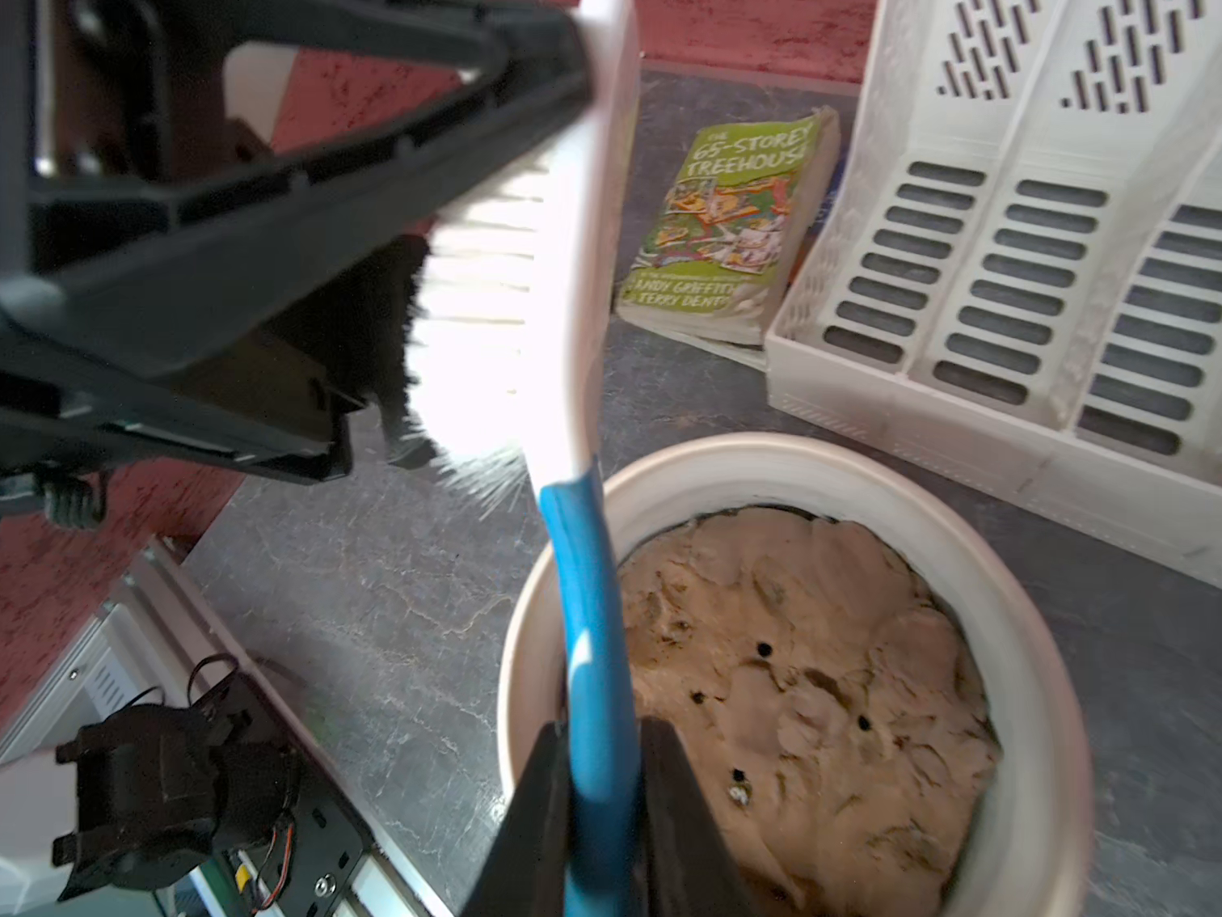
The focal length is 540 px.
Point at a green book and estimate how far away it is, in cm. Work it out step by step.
Pixel: (704, 284)
Endpoints: (682, 339), (769, 122)
Size in pixels = sqrt((769 - 682)^2 + (339 - 122)^2) = 234 px
True size ≈ 20.4 cm
Depth = focal length * true size / size in pixels = 540 * 20.4 / 234 = 47.1 cm
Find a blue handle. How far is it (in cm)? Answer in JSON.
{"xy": [596, 803], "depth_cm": 7.4}
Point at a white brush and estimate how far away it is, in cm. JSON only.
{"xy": [505, 348], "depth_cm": 9.0}
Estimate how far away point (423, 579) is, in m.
0.462
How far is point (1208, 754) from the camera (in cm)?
27.8
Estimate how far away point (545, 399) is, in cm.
7.8
